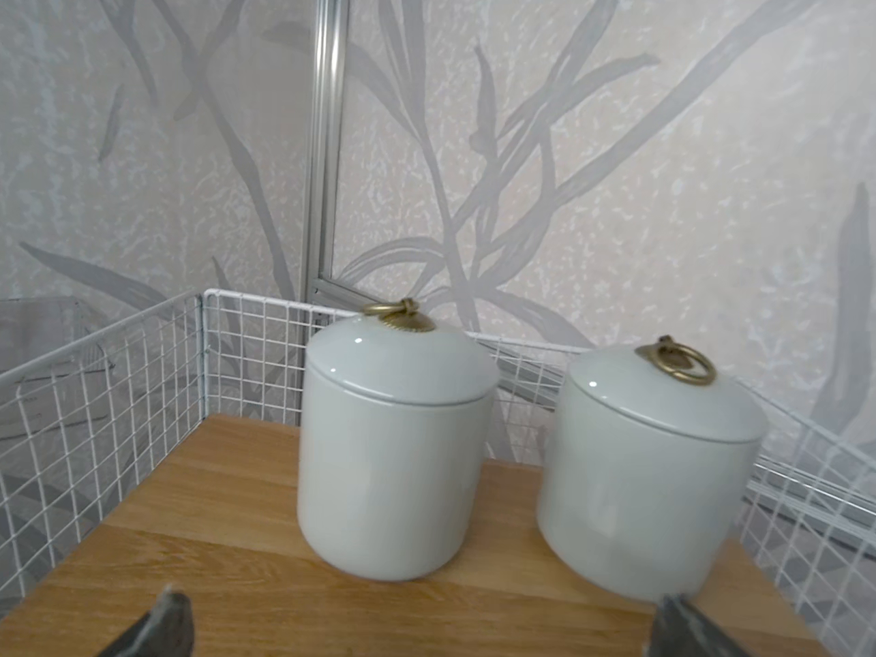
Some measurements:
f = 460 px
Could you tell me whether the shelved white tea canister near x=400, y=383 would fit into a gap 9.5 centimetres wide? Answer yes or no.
Yes
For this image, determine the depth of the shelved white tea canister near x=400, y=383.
16.1 centimetres
